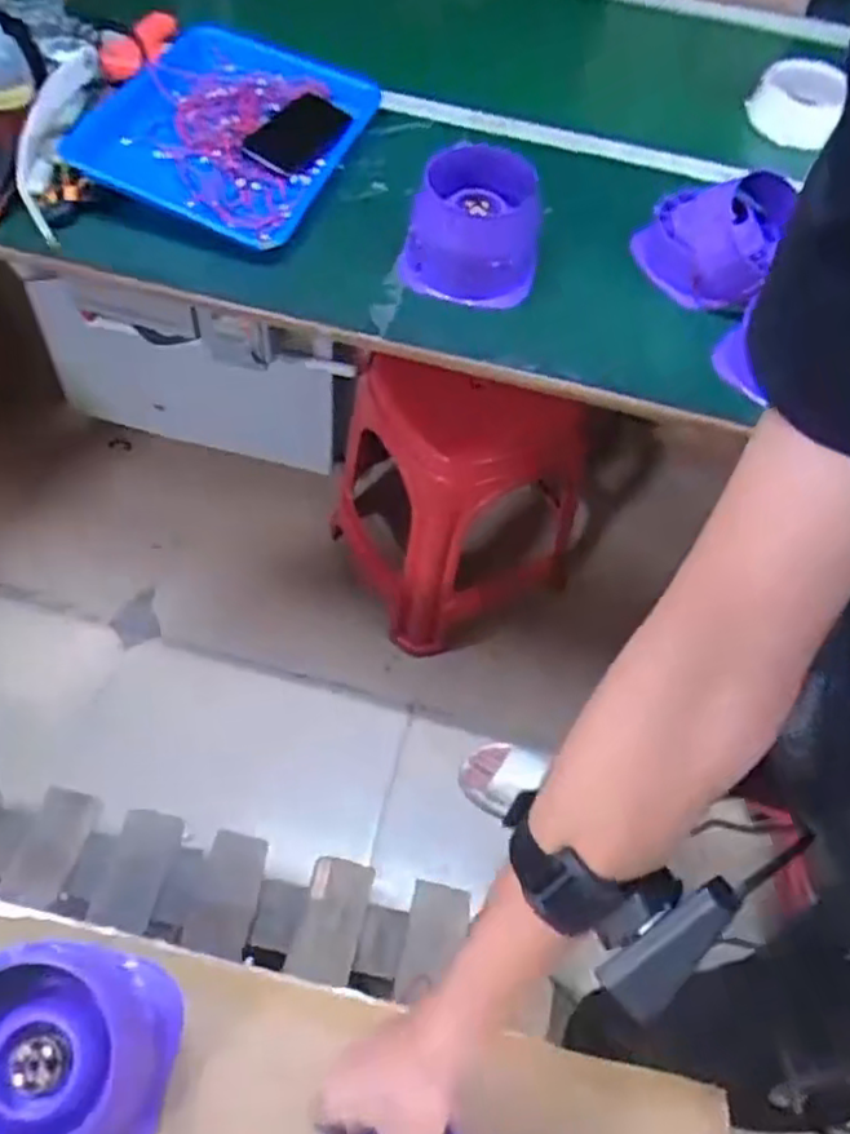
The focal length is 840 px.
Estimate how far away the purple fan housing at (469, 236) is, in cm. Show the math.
Edges: (469, 142), (470, 307)
Actual size across the line of sight ≈ 16.7 cm
Size in pixels = √((470 − 469)² + (307 − 142)²) = 165 px
Distance = focal length × actual size / size in pixels = 840 × 16.7 / 165 = 85.0 cm
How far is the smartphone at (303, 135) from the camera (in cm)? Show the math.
Edges: (261, 166), (334, 104)
Actual size across the line of sight ≈ 11.2 cm
Size in pixels = √((334 − 261)² + (166 − 104)²) = 96 px
Distance = focal length × actual size / size in pixels = 840 × 11.2 / 96 = 98.0 cm
